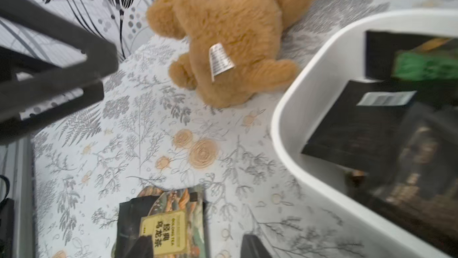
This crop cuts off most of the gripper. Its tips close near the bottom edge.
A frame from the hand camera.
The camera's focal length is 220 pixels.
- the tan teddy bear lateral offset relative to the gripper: 4 centimeters right
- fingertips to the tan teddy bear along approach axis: 17 centimeters
